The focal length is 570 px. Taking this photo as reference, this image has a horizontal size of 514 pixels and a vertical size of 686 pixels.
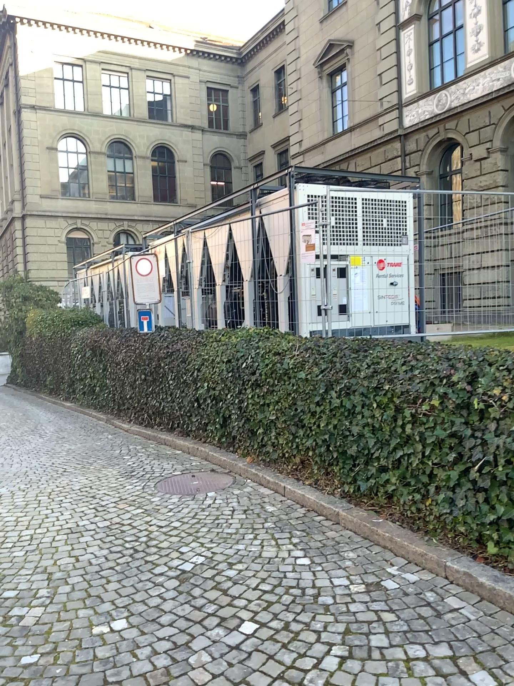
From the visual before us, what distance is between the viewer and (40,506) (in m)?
4.62

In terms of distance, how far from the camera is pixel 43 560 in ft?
12.0

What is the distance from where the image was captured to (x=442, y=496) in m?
3.50

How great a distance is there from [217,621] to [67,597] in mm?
907

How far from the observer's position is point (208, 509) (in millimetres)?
4398

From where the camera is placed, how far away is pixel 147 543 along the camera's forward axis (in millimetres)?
3824

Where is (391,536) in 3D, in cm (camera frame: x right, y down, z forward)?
(85, 126, 359)

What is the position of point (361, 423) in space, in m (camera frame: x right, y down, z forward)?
(0.78, 0.65, 4.21)

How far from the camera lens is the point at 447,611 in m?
2.85

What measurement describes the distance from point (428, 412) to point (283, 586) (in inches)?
55.8

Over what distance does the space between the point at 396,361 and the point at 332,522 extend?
123 centimetres

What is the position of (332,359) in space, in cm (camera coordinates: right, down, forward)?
(63, 19, 470)

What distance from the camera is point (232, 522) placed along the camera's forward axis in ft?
13.5

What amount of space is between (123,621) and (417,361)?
8.00 ft

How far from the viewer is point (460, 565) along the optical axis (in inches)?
125

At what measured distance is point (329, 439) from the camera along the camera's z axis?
4559 millimetres

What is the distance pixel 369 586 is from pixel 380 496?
0.96 meters
